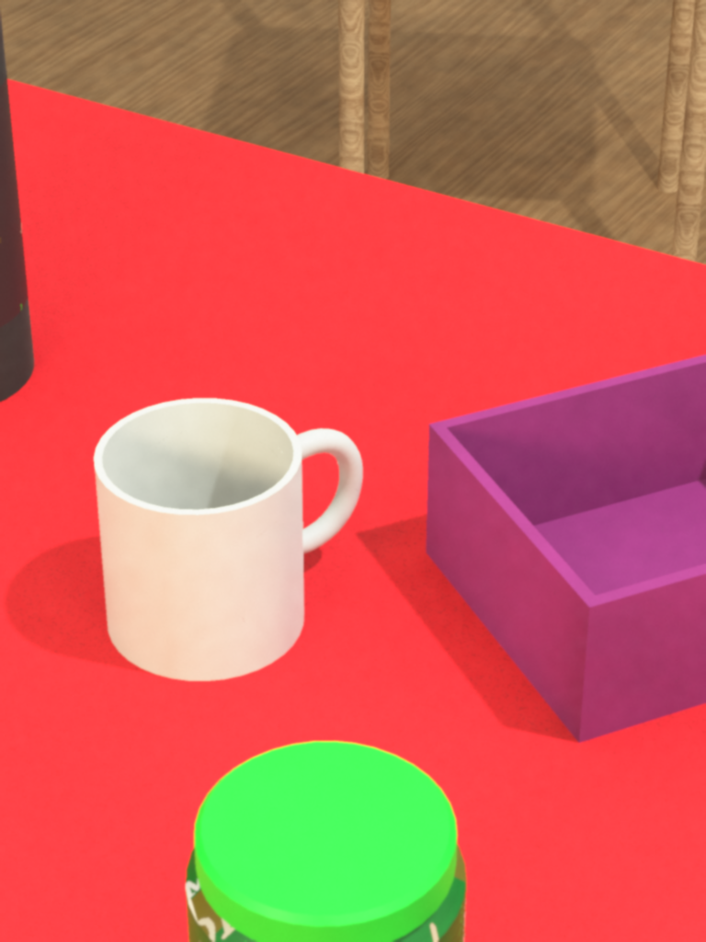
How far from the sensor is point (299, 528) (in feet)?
2.883

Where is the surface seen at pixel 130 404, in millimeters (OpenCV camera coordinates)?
(-107, -32, 1052)

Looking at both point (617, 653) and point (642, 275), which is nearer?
point (617, 653)

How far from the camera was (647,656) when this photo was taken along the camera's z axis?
84.1 centimetres

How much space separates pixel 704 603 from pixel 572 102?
7.596 feet

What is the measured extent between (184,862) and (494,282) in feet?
1.470

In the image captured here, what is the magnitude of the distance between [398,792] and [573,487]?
0.353 m

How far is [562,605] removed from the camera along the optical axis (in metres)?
0.836

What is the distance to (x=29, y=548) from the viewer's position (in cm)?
95.6

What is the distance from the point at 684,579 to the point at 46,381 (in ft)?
1.234

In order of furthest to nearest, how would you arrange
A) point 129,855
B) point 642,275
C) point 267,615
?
1. point 642,275
2. point 267,615
3. point 129,855

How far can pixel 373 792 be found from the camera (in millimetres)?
631

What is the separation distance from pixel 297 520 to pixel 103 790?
0.434 feet

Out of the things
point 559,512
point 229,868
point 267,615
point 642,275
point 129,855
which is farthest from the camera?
point 642,275

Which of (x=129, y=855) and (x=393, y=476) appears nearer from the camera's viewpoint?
(x=129, y=855)

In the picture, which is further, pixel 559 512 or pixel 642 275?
pixel 642 275

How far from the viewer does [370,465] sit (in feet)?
3.310

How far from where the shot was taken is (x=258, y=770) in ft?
2.095

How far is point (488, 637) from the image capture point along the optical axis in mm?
905

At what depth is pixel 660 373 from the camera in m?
0.949

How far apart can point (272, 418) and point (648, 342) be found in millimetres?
280

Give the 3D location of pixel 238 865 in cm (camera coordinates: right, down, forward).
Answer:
(-3.2, 10.9, 60.7)

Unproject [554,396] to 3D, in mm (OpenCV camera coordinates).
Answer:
(86, -32, 934)
